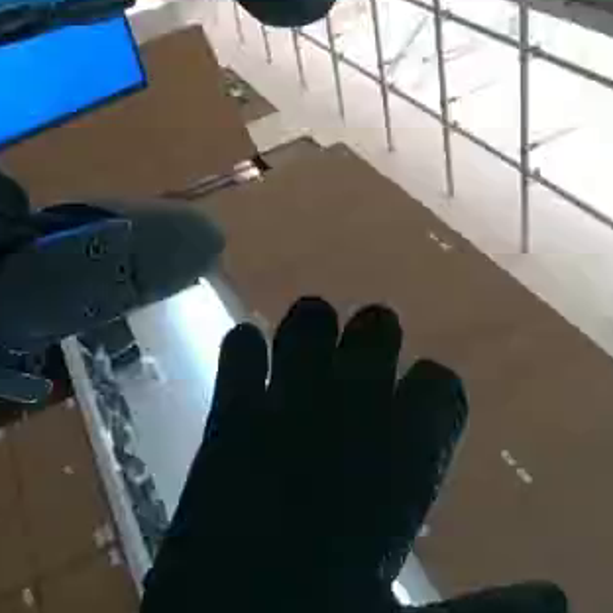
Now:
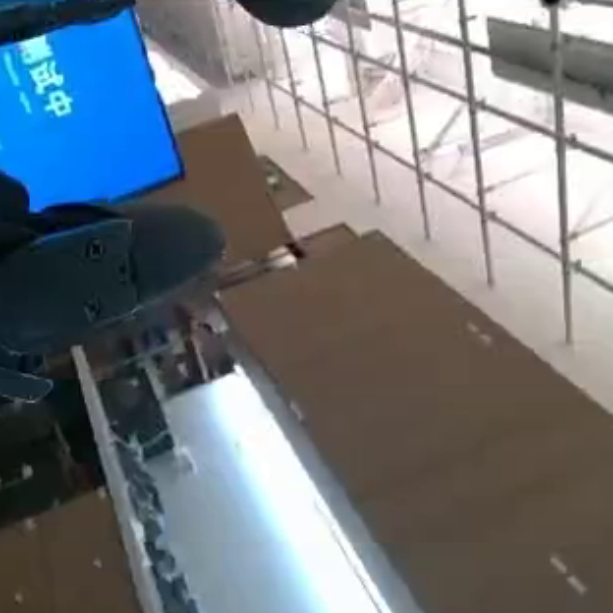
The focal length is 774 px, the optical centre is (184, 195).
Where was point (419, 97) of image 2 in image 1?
[384, 7]
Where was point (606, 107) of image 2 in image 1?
[570, 16]
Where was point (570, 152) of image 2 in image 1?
[533, 61]
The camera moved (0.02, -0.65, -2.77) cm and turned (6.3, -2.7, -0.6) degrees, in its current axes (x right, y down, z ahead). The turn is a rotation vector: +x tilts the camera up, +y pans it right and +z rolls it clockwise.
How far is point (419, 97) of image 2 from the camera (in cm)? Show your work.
Same point in image 1: (384, 7)
Lens distortion: small
Without the rotation = (384, 7) rotated by (-6.3, 2.7, 0.6) degrees = (420, 96)
Disparity in x = 420 − 419 = 1 px, too small to triangulate
Depth ≈ 428.8 cm
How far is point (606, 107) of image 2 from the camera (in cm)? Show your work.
Same point in image 1: (570, 16)
Lens distortion: small
Without the rotation = (570, 16) rotated by (-6.3, 2.7, 0.6) degrees = (610, 105)
Disparity in x = 610 − 606 = 4 px, too small to triangulate
Depth ≈ 312.2 cm
